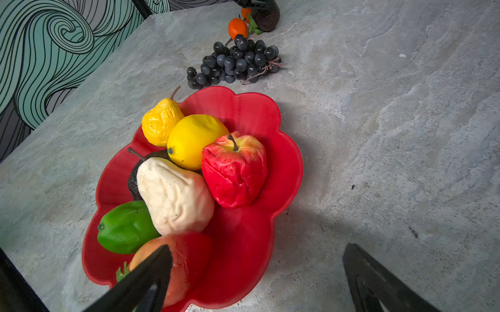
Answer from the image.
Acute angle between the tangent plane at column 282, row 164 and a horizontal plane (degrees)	44
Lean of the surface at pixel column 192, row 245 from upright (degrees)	13
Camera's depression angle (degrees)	55
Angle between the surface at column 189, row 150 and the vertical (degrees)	41
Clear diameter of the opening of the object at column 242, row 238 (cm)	24
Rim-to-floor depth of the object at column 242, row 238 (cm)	5
